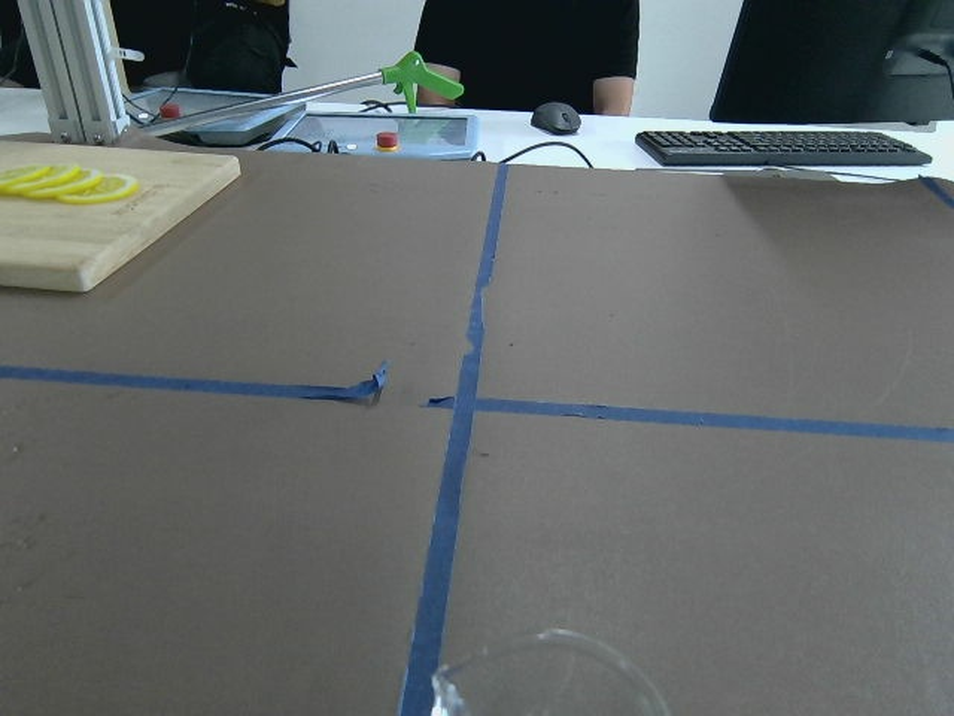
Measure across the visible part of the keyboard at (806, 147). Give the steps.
Physical size: about 43.5 cm
Edge pixels: (641, 147), (913, 147)
Apparent size = 913 - 641 = 272 px
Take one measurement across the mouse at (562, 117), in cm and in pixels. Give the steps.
Physical size: about 8.0 cm
Edge pixels: (532, 117), (579, 117)
Apparent size = 579 - 532 = 47 px
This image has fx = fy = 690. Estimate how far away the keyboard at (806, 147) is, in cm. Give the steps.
Depth = focal length * physical size / apparent size = 690 * 43.5 / 272 = 110.3 cm
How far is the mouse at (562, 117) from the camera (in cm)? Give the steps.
Depth = focal length * physical size / apparent size = 690 * 8.0 / 47 = 117.4 cm
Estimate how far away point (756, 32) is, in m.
0.650
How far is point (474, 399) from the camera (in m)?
0.339
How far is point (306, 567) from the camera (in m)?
0.248
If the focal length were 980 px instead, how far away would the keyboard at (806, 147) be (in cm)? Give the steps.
Depth = focal length * physical size / apparent size = 980 * 43.5 / 272 = 156.7 cm
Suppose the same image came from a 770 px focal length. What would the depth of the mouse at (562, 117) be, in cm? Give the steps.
Depth = focal length * physical size / apparent size = 770 * 8.0 / 47 = 131.1 cm
